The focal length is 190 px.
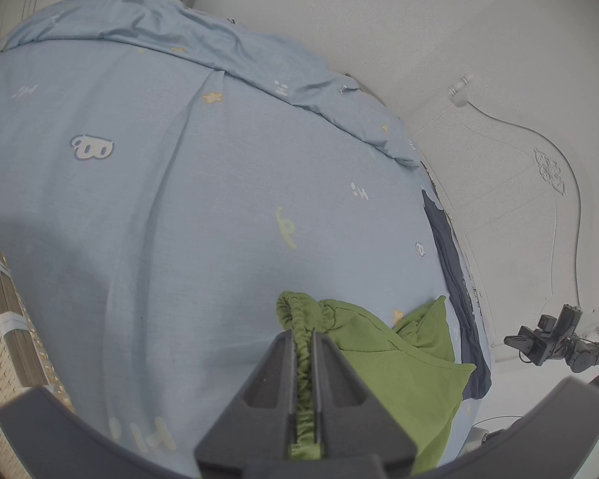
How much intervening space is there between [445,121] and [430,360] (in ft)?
3.984

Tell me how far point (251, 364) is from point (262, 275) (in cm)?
8.0

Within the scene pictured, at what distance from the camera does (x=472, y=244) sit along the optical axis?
0.701 meters

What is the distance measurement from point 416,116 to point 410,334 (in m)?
1.310

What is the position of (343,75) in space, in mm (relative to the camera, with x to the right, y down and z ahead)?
(142, -536, 501)

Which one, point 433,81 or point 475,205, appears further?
point 433,81

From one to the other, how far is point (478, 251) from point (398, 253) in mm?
701

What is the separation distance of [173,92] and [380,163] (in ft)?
1.719

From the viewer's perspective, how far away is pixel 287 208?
0.763 feet

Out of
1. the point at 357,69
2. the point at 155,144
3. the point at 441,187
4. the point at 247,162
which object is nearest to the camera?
the point at 155,144

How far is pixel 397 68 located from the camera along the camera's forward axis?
105.4 cm

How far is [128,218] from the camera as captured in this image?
0.127 m

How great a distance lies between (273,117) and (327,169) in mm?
136

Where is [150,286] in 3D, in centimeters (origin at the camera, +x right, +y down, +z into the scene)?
(-11.3, 3.6, 12.2)

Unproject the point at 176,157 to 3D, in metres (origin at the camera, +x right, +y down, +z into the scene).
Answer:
(-0.130, -0.086, 0.174)

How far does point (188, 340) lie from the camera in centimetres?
12.2

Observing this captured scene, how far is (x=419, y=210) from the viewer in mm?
535

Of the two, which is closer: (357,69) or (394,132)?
(394,132)

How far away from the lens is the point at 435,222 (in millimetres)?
548

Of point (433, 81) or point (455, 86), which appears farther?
point (433, 81)

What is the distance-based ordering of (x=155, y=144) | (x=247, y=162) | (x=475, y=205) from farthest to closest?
(x=475, y=205), (x=247, y=162), (x=155, y=144)

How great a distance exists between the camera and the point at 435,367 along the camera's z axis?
7.95 inches

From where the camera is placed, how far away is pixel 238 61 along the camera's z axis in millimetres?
289
